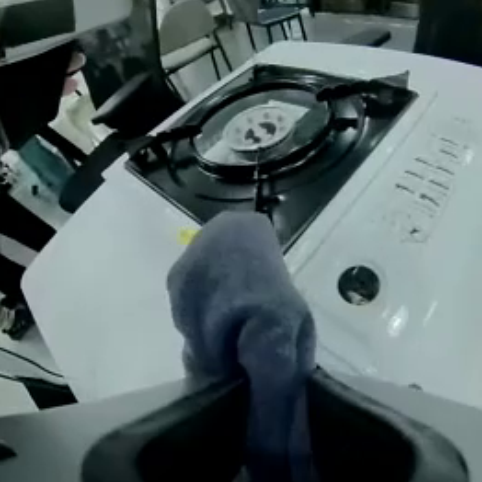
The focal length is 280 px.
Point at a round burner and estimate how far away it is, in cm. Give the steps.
Pixel: (260, 127)
Edge pixels: (224, 139), (297, 115)
Apparent size = √((297 - 224)² + (139 - 115)²) = 77 px
Real size ≈ 7.1 cm
Distance from the camera = focal length × real size / apparent size = 280 × 7.1 / 77 = 25.8 cm
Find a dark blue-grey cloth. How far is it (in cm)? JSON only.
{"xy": [243, 319], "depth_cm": 9.8}
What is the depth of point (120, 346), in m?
0.237
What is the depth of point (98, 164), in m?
1.011
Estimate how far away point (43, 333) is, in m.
0.263
